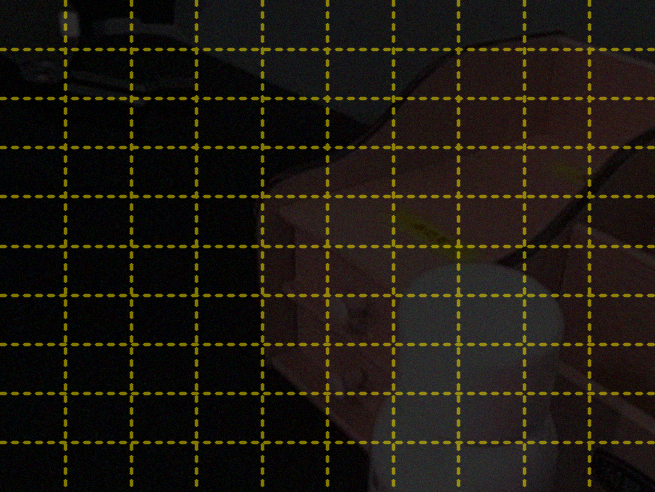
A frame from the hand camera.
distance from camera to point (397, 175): 37.3cm.
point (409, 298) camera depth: 16.2cm.
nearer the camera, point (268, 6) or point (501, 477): Point (501, 477).
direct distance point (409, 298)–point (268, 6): 63.5cm.
